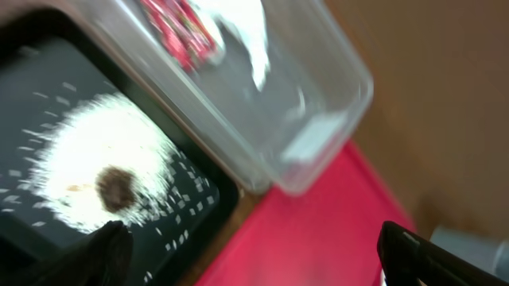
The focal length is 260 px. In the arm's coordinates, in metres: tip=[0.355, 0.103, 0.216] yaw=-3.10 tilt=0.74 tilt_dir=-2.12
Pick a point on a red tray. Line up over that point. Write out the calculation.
Red tray: at (303, 243)
Where the gripper would land: (164, 197)
Error right in the picture ≈ 0.196 m
Error up in the picture ≈ -0.069 m
Picture right, in the arm's axes = (cos(yaw), sin(yaw)) = (cos(-3.10), sin(-3.10)) = (-0.999, -0.042)
Picture up, in the arm's axes = (-sin(yaw), cos(yaw)) = (0.042, -0.999)
Move = error right × picture right + error up × picture up = 0.196 × (-0.999, -0.042) + (-0.069) × (0.042, -0.999) = (-0.199, 0.061) m
Goal = tip + move = (0.355, 0.103) + (-0.199, 0.061) = (0.156, 0.164) m
Length of the move = √((-0.199)² + 0.061²) = 0.208 m
Already lined up (within 0.02 m)? 0.208 ≥ 0.02, so no
